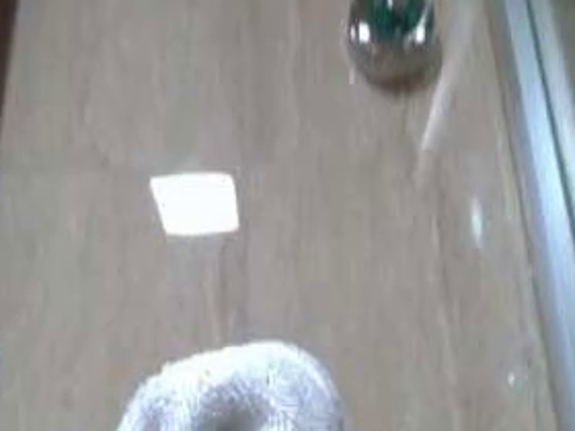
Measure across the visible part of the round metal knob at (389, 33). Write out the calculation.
Real size ≈ 8.5 cm
Endpoints: (348, 33), (436, 33)
Size in pixels = 436 - 348 = 88 px
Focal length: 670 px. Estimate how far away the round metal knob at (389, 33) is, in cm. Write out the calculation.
Depth = focal length × real size / size in pixels = 670 × 8.5 / 88 = 64.7 cm
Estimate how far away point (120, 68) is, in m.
0.679
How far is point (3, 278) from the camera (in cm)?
61.2
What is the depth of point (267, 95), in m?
0.659
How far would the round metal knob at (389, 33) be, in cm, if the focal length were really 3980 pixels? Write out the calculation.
Depth = focal length × real size / size in pixels = 3980 × 8.5 / 88 = 384.4 cm
